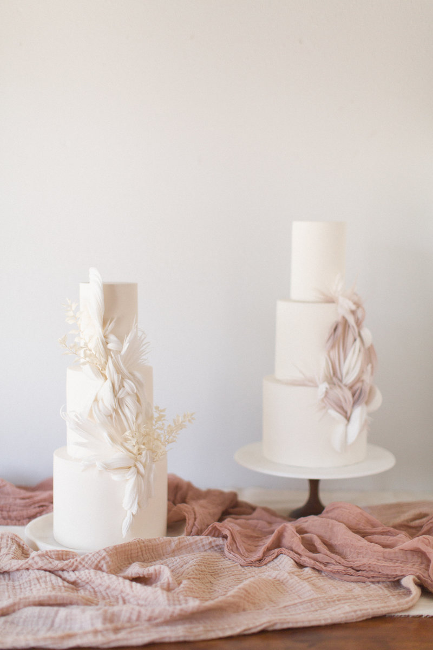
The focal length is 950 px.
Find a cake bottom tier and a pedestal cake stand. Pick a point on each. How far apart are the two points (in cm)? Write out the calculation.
Cake bottom tier: pixel (101, 505), depth ≈ 165.6 cm
Pedestal cake stand: pixel (315, 474), depth ≈ 179.8 cm
Difference in the image plane ≈ 38.6 cm
Depth difference = 179.8 - 165.6 = 14.2 cm
Total distance = √(difference in the image plane² + depth difference²) = √(38.6² + 14.2²) = 41.1 cm
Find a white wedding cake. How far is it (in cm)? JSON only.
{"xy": [110, 427], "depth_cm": 166.4}
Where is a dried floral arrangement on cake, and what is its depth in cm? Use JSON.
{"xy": [117, 403], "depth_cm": 166.5}
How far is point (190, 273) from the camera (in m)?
2.106
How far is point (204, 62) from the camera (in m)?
2.044
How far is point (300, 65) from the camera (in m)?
2.048
